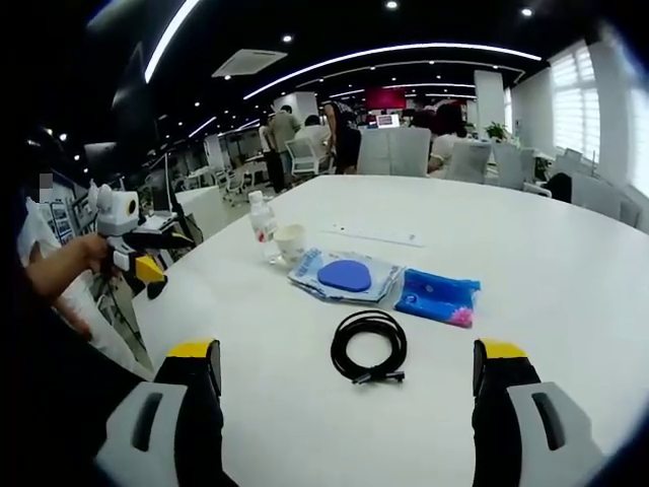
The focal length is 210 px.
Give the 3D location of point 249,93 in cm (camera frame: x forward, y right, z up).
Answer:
(415.4, -243.1, 405.9)

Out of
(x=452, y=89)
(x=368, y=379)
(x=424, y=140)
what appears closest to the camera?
(x=368, y=379)

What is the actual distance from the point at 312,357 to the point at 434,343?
0.184 meters

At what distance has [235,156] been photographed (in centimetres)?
492.4

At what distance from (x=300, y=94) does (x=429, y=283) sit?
6.278m

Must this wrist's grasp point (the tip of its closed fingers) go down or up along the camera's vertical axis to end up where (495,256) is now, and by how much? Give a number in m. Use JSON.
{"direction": "up", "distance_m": 0.038}

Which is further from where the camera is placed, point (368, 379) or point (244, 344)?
point (244, 344)

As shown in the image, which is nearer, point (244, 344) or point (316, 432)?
point (316, 432)

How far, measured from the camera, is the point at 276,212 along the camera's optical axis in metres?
0.844

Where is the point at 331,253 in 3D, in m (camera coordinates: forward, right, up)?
(0.502, -0.027, -0.010)

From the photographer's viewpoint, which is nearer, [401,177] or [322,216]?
[322,216]

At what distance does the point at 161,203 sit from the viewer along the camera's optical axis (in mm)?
700

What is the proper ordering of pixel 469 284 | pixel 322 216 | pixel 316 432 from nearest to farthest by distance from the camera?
pixel 316 432
pixel 469 284
pixel 322 216

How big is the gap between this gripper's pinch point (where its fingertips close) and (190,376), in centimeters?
10.1

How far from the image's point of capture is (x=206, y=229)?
6.572 ft

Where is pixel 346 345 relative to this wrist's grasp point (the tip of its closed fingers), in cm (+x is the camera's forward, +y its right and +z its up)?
(17.6, -0.6, -9.1)

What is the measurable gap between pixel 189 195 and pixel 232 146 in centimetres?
363.6

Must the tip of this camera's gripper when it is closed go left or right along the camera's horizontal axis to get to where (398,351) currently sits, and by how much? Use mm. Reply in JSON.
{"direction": "right", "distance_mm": 68}

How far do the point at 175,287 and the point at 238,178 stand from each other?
456.0cm

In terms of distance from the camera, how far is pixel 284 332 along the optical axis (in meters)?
0.342

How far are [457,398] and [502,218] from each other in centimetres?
58.3

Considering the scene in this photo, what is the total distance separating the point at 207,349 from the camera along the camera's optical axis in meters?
0.082

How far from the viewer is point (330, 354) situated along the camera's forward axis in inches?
11.66

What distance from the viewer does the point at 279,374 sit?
27.1cm

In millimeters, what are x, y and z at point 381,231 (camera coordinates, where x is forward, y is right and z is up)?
(580, 106, 47)

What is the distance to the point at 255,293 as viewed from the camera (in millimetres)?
437

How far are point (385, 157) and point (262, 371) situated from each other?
4.046ft
